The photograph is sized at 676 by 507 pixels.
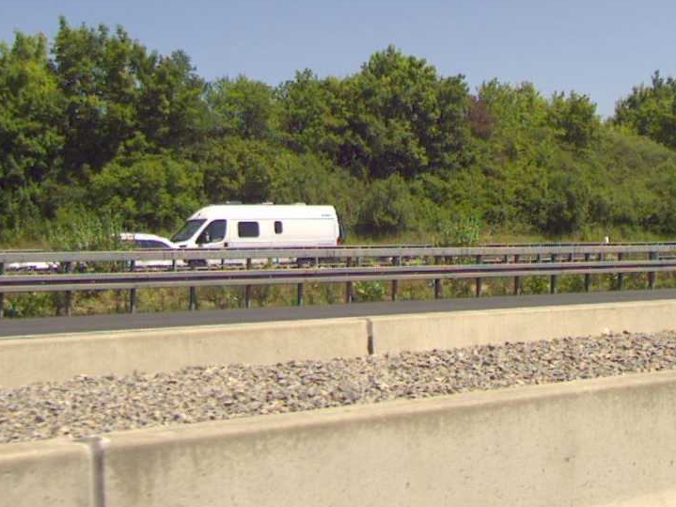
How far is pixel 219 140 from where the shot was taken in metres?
54.5

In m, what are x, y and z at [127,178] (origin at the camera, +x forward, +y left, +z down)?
(48.56, 11.19, -3.82)

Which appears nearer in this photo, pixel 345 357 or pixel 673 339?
pixel 345 357

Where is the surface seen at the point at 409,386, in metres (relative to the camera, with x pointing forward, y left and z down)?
(4.51, -0.34, 0.61)

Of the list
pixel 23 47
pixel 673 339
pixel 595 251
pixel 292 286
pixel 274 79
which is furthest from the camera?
pixel 274 79

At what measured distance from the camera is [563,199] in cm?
5936

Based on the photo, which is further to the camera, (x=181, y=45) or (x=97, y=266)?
(x=181, y=45)

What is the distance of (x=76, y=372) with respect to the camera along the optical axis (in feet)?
16.3

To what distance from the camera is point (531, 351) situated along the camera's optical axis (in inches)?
227

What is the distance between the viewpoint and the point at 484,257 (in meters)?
23.7

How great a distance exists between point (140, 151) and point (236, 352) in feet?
150

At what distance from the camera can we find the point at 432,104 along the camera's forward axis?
5878 centimetres

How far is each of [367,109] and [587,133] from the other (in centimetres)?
1895

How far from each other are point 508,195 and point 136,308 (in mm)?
44637

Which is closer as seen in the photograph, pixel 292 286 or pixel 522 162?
pixel 292 286

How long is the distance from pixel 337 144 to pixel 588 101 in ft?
66.9

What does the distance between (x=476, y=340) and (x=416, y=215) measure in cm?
5021

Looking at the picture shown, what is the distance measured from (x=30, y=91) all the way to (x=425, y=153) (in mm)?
24553

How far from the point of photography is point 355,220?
32.1m

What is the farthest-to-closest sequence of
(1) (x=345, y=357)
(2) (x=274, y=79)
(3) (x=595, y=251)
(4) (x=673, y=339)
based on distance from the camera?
(2) (x=274, y=79)
(3) (x=595, y=251)
(4) (x=673, y=339)
(1) (x=345, y=357)

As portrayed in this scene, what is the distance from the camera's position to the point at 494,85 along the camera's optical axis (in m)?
63.6

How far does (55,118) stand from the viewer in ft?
165

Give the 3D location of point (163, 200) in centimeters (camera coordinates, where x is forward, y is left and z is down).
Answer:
(5073, 968, -278)
